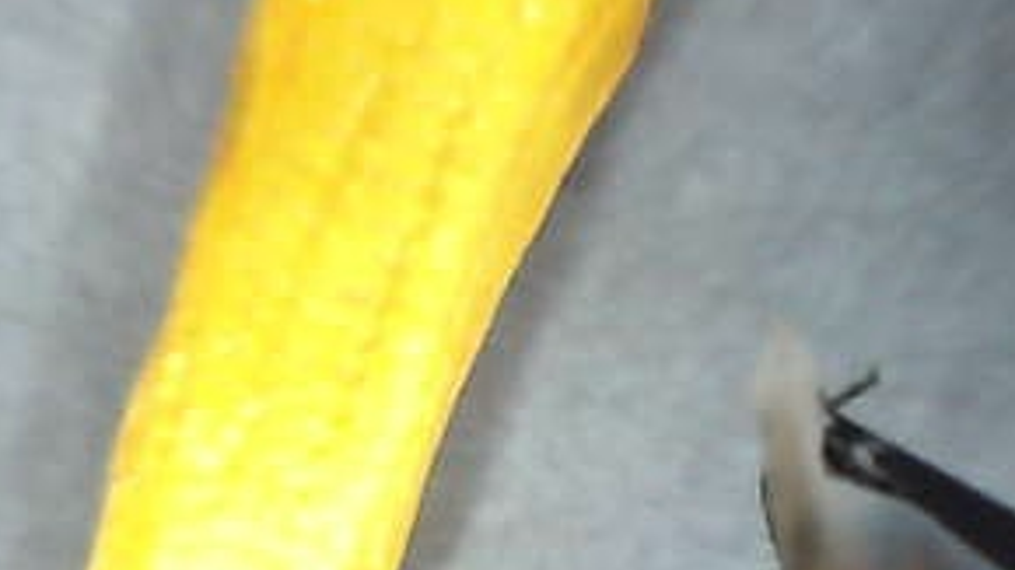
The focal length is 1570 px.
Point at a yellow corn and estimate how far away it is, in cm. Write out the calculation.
Pixel: (449, 8)
Edge pixels: (179, 263), (458, 386)
Span in pixels = √((458 - 179)² + (386 - 263)²) = 305 px
Physical span ≈ 3.3 cm
Depth = focal length · physical span / span in pixels = 1570 · 3.3 / 305 = 17.0 cm
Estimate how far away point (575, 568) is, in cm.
19.5
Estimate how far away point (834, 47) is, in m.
0.187
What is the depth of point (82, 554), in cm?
20.6
